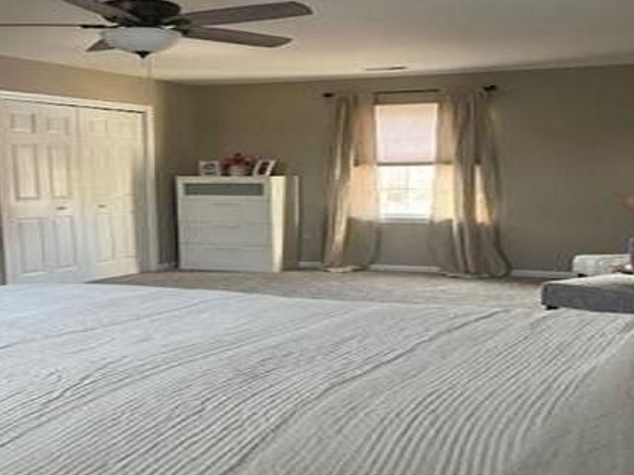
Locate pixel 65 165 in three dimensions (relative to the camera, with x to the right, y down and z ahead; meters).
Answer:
(-2.37, -0.68, 6.72)

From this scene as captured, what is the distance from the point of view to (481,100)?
298 inches

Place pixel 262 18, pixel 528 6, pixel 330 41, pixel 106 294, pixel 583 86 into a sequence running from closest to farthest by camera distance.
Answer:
pixel 106 294 < pixel 262 18 < pixel 528 6 < pixel 330 41 < pixel 583 86

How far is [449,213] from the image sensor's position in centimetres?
779

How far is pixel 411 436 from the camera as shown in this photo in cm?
114

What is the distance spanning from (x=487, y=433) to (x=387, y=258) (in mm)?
7047

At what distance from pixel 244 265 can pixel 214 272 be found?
35cm

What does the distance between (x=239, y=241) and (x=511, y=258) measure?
2.91 meters

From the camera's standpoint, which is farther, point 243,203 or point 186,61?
point 243,203

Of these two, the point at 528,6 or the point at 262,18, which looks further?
the point at 528,6

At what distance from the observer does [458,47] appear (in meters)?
5.99

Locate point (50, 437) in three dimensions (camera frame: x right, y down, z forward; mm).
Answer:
(-428, 322, 1136)

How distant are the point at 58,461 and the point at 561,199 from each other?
711 centimetres

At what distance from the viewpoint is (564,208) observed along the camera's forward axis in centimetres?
752

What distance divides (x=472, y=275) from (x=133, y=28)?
5020mm

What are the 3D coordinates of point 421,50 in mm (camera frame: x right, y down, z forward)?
(861, -1548, 6105)

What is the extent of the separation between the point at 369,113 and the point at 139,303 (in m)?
5.93

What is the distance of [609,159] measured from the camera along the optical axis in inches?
289

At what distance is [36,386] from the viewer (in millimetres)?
1410

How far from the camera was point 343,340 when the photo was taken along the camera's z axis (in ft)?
5.98

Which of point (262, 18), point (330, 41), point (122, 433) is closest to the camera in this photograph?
point (122, 433)

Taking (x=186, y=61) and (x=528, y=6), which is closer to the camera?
(x=528, y=6)

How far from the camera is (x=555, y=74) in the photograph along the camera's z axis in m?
7.41
